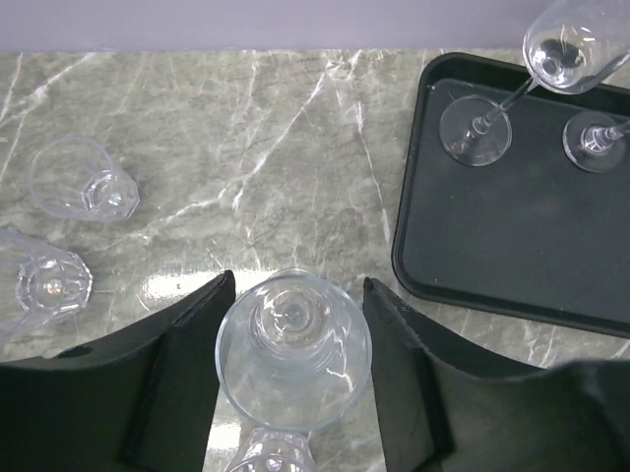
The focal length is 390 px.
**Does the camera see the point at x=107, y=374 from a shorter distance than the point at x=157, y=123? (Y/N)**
Y

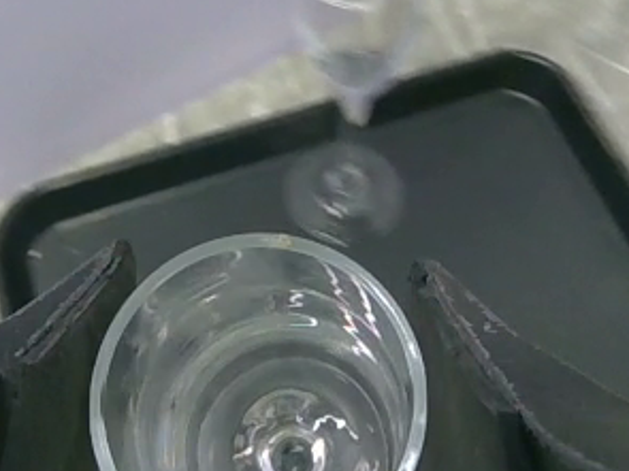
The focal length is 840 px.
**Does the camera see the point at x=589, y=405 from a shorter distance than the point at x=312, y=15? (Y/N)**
Y

